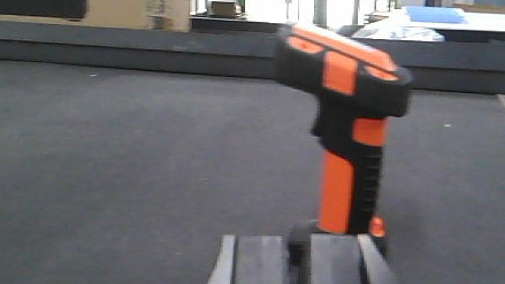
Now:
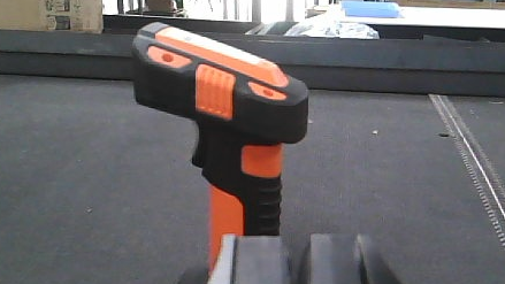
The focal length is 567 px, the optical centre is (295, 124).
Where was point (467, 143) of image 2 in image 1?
out of view
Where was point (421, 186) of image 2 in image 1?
[492, 173]
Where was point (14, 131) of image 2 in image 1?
[127, 115]
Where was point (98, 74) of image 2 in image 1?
[189, 69]
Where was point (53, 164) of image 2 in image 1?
[166, 142]
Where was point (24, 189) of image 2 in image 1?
[146, 160]
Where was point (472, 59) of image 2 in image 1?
out of view
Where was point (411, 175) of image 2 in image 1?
[482, 163]
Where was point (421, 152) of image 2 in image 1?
[491, 144]
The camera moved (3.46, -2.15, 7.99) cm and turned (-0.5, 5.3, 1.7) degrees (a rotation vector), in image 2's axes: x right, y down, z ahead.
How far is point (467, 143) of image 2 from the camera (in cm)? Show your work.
Match in image 1: out of view, so can't triangulate
Estimated depth ≈ 72.4 cm
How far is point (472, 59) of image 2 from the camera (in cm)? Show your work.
Match in image 1: out of view, so can't triangulate
Estimated depth ≈ 93.4 cm
